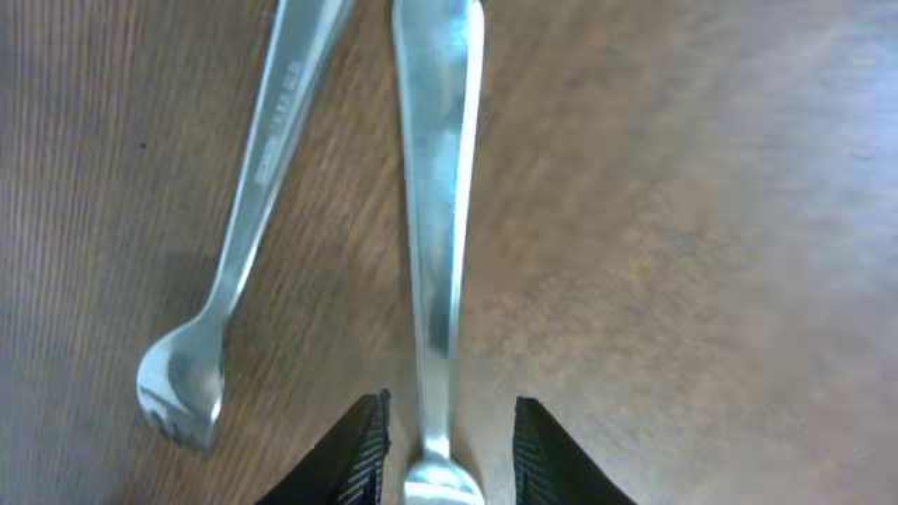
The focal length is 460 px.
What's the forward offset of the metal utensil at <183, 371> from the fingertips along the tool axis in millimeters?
38
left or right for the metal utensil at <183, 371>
left
